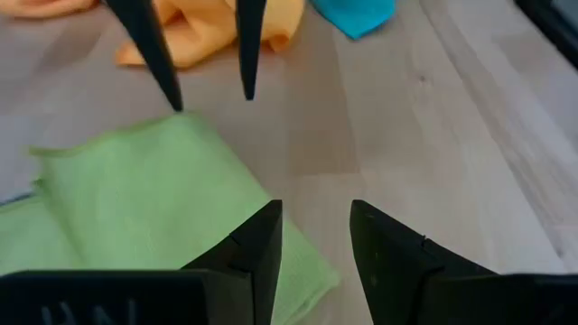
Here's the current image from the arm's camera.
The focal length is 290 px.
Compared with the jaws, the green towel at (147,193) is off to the left.
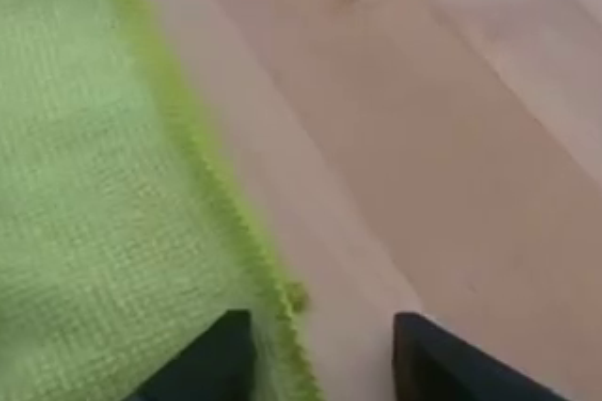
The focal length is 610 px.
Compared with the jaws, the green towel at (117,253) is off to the left.
